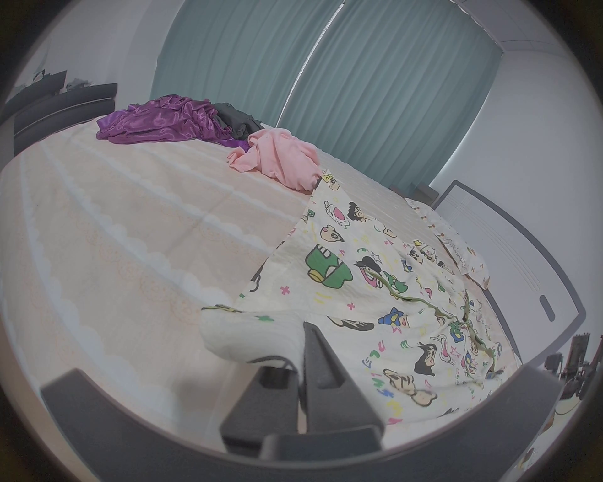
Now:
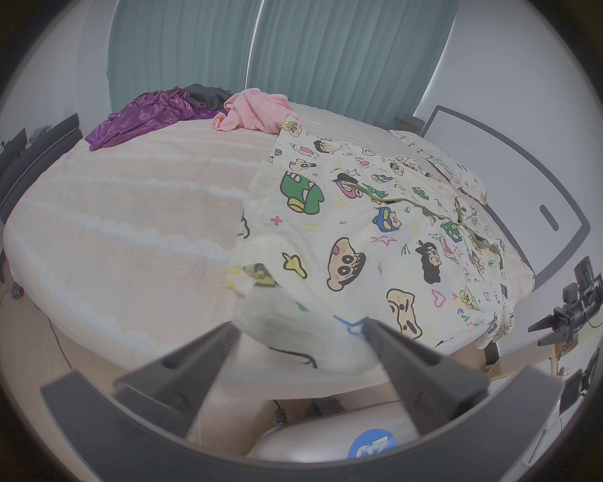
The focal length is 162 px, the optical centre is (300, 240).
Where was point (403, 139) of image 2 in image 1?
[417, 210]
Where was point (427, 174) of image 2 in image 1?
[441, 263]
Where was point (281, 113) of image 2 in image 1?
[307, 168]
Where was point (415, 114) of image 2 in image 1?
[431, 184]
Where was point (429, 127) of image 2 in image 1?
[443, 200]
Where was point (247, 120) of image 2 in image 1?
[267, 165]
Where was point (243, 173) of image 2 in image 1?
[238, 255]
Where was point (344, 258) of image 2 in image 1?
moved
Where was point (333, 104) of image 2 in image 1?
[356, 159]
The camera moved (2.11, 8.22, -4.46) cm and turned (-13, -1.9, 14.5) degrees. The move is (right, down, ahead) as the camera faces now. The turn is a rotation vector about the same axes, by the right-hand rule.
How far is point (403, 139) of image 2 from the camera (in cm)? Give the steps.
In image 1: (417, 210)
Lens distortion: too large to triangulate
Depth by eye: about 86.7 cm
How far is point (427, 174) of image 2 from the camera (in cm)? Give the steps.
In image 1: (441, 263)
Lens distortion: too large to triangulate
Depth by eye: about 40.6 cm
